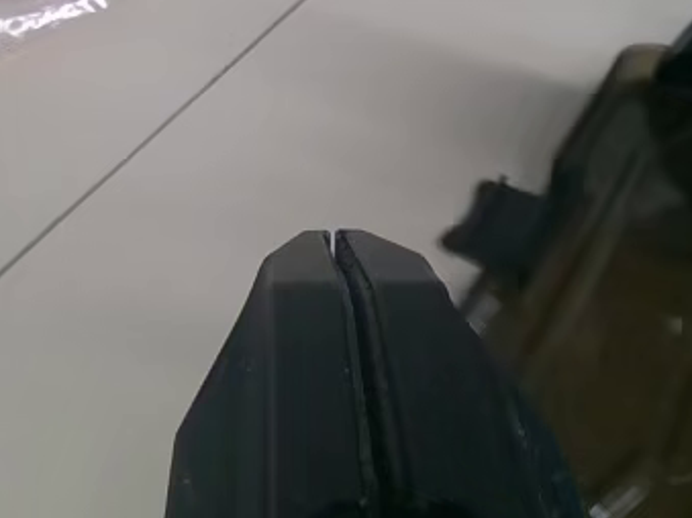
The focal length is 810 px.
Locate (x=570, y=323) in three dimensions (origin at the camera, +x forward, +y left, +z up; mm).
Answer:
(231, -61, -17)

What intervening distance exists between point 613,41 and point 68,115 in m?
0.21

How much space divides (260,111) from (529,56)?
10.7 cm

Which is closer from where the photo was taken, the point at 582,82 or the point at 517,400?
the point at 517,400

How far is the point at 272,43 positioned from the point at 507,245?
13.6 cm

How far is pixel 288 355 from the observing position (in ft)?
0.22

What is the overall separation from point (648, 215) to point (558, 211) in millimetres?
27

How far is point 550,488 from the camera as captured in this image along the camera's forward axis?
6.2cm

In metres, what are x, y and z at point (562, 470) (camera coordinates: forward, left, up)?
(0.064, -0.016, -0.016)

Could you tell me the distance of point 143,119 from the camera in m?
0.29

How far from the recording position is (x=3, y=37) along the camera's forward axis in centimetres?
31.6

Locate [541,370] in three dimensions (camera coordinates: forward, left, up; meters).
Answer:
(0.221, -0.051, -0.029)

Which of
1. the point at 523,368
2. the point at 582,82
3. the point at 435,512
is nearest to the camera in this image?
the point at 435,512

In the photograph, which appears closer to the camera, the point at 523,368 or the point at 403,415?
the point at 403,415

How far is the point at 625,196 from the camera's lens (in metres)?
0.26

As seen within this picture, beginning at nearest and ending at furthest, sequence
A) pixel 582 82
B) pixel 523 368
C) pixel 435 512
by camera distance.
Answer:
1. pixel 435 512
2. pixel 523 368
3. pixel 582 82

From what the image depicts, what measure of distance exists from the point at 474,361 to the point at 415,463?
12 millimetres

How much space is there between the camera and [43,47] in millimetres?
321

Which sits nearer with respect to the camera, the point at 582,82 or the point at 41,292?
the point at 41,292

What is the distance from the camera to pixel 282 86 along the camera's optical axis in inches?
11.90

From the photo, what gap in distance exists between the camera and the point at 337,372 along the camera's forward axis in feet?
0.22

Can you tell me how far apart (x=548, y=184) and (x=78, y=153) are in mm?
161

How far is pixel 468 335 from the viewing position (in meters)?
0.07
